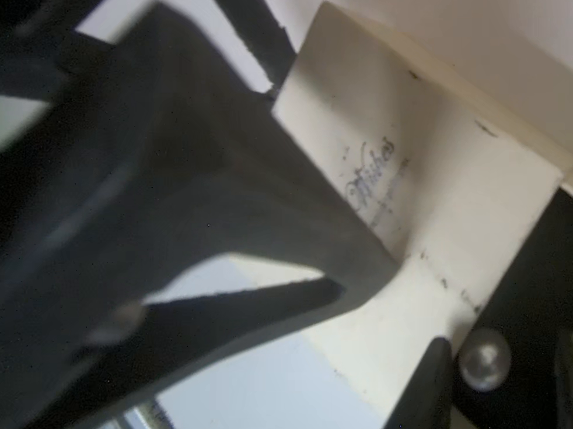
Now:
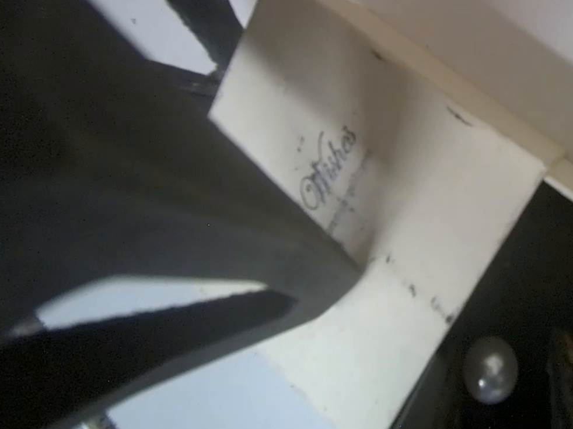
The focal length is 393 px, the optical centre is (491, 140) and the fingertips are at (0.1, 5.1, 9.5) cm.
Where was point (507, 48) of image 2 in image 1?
[529, 68]
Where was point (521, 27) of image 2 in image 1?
[542, 48]
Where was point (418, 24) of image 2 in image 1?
[447, 46]
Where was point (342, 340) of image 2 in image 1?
[381, 328]
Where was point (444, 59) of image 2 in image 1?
[471, 78]
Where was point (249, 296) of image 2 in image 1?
[304, 284]
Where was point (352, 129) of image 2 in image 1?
[391, 140]
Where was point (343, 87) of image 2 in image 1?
[383, 103]
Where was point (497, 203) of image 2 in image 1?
[518, 206]
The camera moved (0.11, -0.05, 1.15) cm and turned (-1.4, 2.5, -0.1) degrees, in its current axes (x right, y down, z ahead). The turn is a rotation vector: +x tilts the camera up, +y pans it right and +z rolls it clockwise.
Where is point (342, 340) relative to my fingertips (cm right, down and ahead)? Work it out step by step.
Same point in image 1: (381, 328)
Lens distortion: small
Corrected for the turn = (381, 328) rotated by (1.4, -2.5, 0.1) degrees = (363, 319)
Parallax in x = 363 - 342 = 21 px
Pixels from centre = 363 - 491 = -128 px
Depth = (focal length * move right - pixels from centre * move ahead) / parallax = (393 * 0.11 - (-128) * 1.15) / 21 = (43.23 - (-147.2)) / 21 = 190.43 / 21 = 9.1 cm
Right of the camera ≈ -3.4 cm
Down from the camera ≈ 4.3 cm
From the fingertips = (right, down, depth) - fingertips = (-3.4, 4.3, 9.1) - (0.1, 5.1, 9.5) = (-3.5, -0.8, -0.4) cm
Between the fingers? maybe
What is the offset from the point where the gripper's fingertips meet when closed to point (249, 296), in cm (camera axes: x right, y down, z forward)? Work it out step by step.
Same point in image 1: (304, 284)
Lens distortion: small
Corrected for the turn = (304, 284) rotated by (1.4, -2.5, 0.1) degrees = (284, 276)
Parallax in x = 284 - 249 = 35 px
Pixels from centre = 284 - 491 = -207 px
Depth = (focal length * move right - pixels from centre * move ahead) / parallax = (393 * 0.11 - (-207) * 1.15) / 35 = (43.23 - (-238.05)) / 35 = 281.28 / 35 = 8.0 cm
Right of the camera ≈ -5.0 cm
Down from the camera ≈ 3.0 cm
From the fingertips = (right, down, depth) - fingertips = (-5.0, 3.0, 8.0) - (0.1, 5.1, 9.5) = (-5.1, -2.1, -1.5) cm
Between the fingers? no
